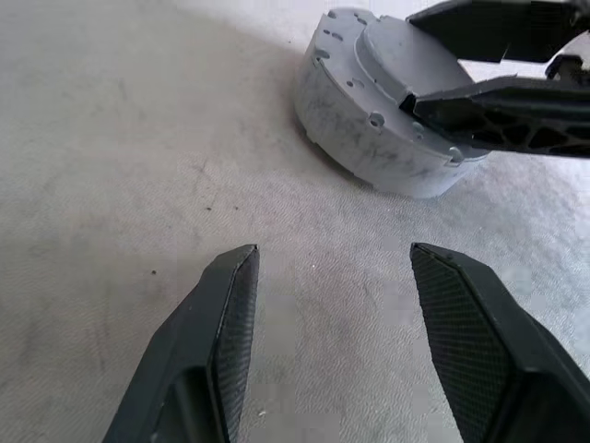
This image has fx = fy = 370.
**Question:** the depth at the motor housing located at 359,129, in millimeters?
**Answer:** 131 mm from the camera.

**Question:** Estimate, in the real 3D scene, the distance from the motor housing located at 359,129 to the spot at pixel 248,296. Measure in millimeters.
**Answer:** approx 72 mm

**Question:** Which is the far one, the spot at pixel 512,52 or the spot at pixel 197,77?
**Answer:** It would be the spot at pixel 512,52.

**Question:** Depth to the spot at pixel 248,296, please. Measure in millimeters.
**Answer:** Estimated at 98 mm.

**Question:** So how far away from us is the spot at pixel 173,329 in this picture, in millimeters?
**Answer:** Roughly 71 mm from the viewpoint.

